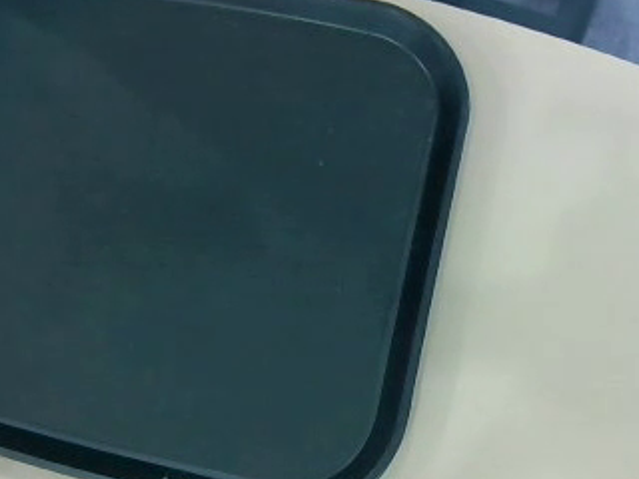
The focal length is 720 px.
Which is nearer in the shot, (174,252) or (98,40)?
(174,252)

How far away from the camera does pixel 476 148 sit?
0.371 meters

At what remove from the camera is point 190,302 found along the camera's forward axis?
1.143 ft

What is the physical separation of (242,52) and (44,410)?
210 millimetres

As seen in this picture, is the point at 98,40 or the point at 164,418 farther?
the point at 98,40

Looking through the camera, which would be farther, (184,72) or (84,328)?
(184,72)

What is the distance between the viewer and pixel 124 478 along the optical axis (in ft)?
1.053

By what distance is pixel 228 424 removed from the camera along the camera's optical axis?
0.334 meters

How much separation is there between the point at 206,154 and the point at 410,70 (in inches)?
4.53

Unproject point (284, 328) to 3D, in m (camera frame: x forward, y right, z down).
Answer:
(0.344, -0.017, 0.042)

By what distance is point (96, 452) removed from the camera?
33.1 cm

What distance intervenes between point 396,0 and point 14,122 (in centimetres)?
21.8

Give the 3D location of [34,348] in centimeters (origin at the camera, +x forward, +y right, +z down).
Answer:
(34.4, -14.5, 5.0)

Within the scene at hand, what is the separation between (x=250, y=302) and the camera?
1.141 ft

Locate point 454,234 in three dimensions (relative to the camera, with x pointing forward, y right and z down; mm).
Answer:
(359, 67, -3)

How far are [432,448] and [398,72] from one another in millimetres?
195

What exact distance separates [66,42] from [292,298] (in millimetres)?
197

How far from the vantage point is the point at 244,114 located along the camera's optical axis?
1.220ft

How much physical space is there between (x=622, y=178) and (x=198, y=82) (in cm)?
23.3

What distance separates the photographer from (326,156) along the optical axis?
36.6 centimetres

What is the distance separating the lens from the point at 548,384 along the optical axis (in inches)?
13.38
